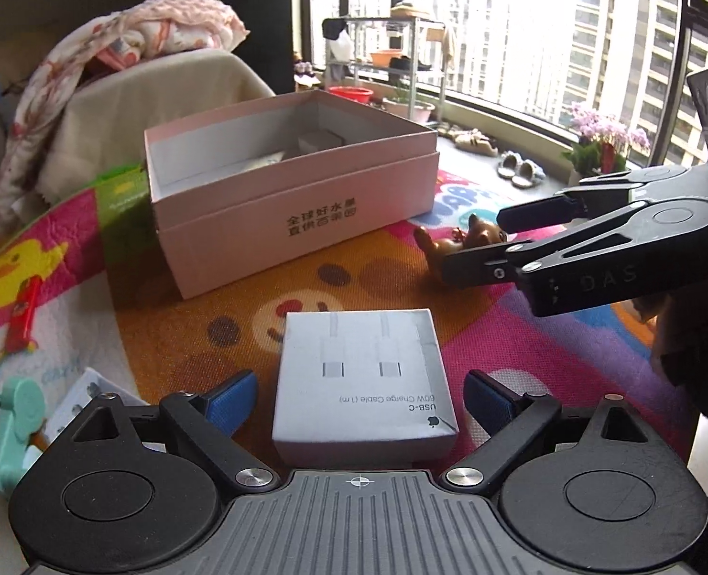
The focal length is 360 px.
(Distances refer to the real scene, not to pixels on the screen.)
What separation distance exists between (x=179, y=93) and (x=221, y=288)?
0.342 meters

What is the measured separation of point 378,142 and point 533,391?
17.2 centimetres

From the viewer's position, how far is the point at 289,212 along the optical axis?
0.682ft

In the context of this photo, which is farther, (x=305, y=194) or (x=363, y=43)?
(x=363, y=43)

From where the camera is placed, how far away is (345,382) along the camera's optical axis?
0.135 m

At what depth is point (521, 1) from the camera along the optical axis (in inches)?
60.66

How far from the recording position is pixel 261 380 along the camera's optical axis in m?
0.164

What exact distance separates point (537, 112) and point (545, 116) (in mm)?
63

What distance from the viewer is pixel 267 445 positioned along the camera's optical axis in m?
0.138

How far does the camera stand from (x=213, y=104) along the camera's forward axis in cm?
42.0

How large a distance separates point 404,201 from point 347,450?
188mm

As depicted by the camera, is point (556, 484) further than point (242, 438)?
No

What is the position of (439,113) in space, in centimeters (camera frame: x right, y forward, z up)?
(55.5, 210.8, 114.5)

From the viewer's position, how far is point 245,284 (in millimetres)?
215

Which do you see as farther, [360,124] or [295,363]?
[360,124]

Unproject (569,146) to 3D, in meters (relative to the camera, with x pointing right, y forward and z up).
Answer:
(1.145, 1.549, 0.749)

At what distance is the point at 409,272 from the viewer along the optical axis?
0.224 metres

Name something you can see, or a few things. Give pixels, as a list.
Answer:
- red pen-like stick [23, 316]
- white USB-C charge cable box [363, 378]
